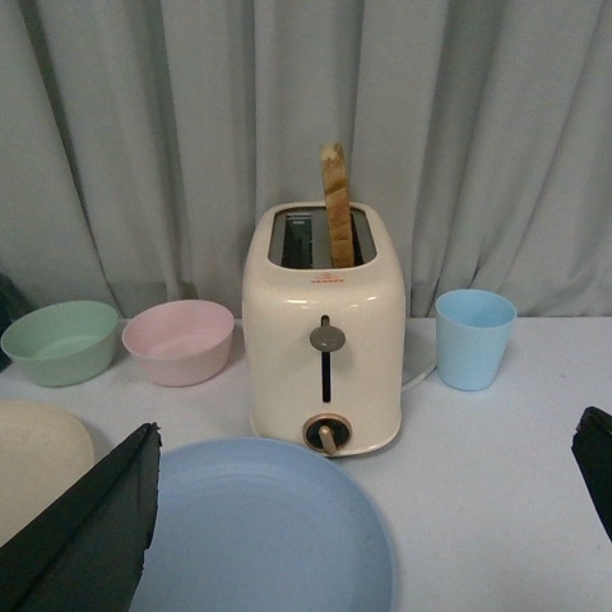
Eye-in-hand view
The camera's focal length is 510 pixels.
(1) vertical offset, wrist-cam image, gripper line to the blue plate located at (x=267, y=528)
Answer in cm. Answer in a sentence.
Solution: Shift 25.5 cm down to line up.
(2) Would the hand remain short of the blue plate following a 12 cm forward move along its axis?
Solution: Yes
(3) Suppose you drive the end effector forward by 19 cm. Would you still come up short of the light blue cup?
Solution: Yes
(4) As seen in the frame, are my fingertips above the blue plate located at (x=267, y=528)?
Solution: Yes.
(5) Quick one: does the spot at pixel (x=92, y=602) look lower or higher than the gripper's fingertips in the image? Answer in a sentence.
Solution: The spot at pixel (x=92, y=602) is lower in the image.
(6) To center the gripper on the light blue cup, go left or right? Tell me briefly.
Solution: Looks like right.
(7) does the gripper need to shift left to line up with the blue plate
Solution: Yes
